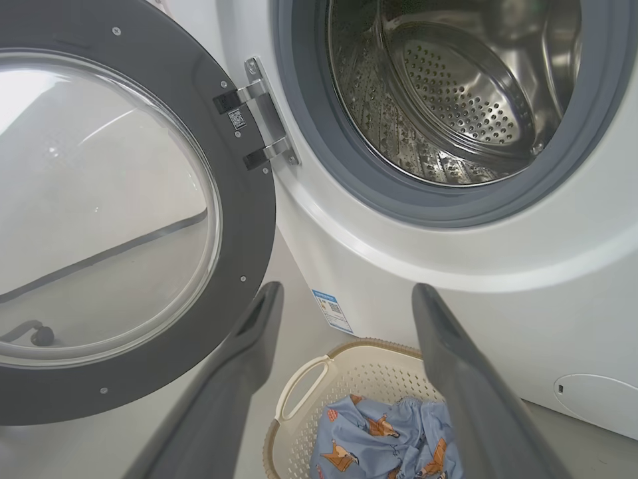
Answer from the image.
Operator: Compared with the point at 363,450, is the point at 351,364 closer to the camera? Answer yes or no.
Robot: no
Operator: Camera-to-metal hinge seen at 264,113 range? Answer in a sentence.
Robot: The range from the camera to the metal hinge seen at 264,113 is 17.8 inches.
Operator: distance camera the point at 141,37
Answer in a sentence.
Robot: Looking through the camera, the point at 141,37 is about 14.5 inches away.
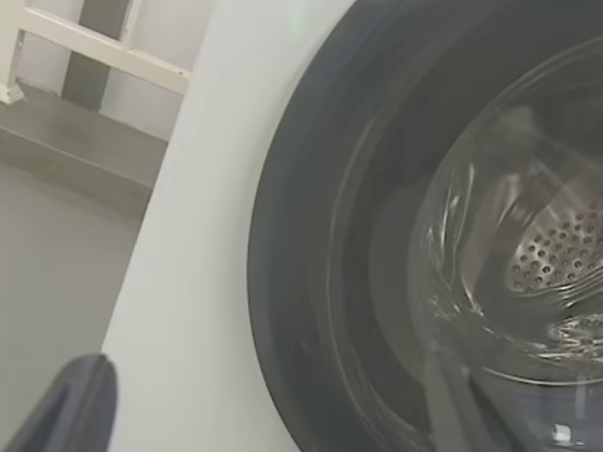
Operator: Compared with the point at 516,105, is the point at 560,368 closer to the camera? Answer yes or no.
Robot: no
Operator: Camera-to-point at 340,355 range? Answer in a sentence.
Robot: The range from the camera to the point at 340,355 is 18.0 inches.
Operator: distance camera the point at 96,170
Answer in a sentence.
Robot: Looking through the camera, the point at 96,170 is about 47.5 inches away.
